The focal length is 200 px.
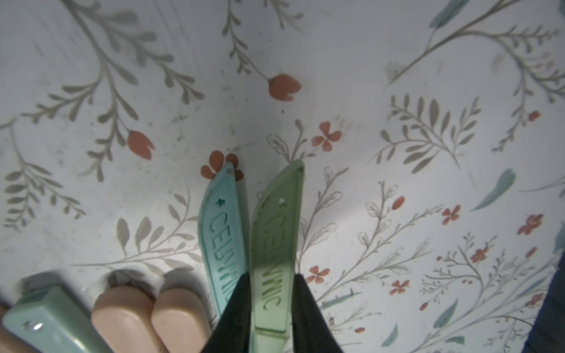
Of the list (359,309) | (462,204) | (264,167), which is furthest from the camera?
(359,309)

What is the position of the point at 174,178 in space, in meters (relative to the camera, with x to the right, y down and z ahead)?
(-0.041, 0.002, 0.081)

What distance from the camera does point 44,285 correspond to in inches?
3.51

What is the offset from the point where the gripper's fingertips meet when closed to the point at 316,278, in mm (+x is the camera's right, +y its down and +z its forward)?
(24, 7, 21)

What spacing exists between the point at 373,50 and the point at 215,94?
0.062 meters

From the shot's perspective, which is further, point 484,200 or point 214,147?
point 484,200

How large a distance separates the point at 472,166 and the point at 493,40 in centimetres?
5.4

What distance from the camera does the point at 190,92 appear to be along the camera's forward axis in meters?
0.071

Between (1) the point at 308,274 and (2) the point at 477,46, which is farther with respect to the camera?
(1) the point at 308,274

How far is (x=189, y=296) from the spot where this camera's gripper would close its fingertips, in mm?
42

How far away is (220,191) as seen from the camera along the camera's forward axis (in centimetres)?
7.9

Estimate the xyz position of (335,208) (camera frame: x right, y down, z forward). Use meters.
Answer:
(0.031, 0.017, 0.100)

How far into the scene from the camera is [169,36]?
0.064 meters

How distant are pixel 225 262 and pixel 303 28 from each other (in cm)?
9.3

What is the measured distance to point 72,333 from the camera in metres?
0.091

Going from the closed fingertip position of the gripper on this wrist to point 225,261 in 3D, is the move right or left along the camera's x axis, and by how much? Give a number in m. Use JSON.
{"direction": "left", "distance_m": 0.022}

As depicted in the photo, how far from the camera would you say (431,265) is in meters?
0.129

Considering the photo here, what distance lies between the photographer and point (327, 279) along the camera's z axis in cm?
11.8

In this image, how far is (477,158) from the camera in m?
0.103

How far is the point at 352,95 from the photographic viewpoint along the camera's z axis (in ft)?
0.264

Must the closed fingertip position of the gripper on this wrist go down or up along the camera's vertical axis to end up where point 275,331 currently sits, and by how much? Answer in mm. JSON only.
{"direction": "down", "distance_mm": 20}

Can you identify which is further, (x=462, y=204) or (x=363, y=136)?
(x=462, y=204)

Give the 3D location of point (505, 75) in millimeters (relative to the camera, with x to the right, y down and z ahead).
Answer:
(103, -40, 88)

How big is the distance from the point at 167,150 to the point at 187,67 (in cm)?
3.0

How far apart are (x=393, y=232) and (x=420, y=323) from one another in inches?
3.83

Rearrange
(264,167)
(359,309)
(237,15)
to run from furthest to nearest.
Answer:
(359,309), (264,167), (237,15)

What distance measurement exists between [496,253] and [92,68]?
238 mm
